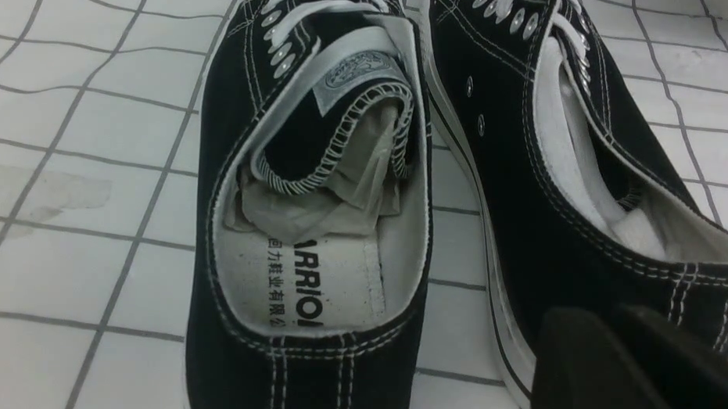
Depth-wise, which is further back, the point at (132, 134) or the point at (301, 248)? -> the point at (132, 134)
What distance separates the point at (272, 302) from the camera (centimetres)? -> approximately 23.0 cm
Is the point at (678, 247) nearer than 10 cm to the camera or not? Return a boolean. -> false
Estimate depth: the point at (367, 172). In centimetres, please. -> approximately 23.2 cm
